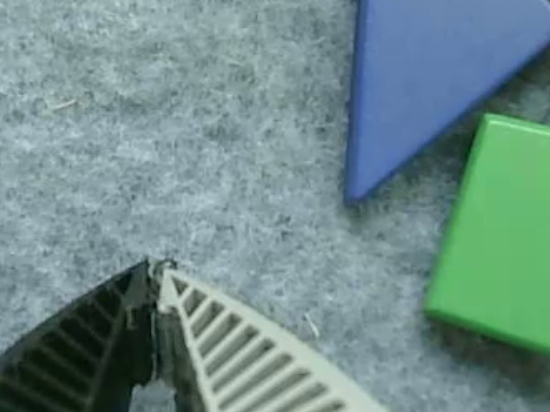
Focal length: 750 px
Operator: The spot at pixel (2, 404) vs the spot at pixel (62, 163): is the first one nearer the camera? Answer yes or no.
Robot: Yes.
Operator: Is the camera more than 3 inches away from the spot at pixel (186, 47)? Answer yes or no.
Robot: Yes.
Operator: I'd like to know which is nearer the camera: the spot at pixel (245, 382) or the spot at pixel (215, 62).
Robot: spot at pixel (245, 382)
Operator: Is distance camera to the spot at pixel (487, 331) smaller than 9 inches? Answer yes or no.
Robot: Yes.
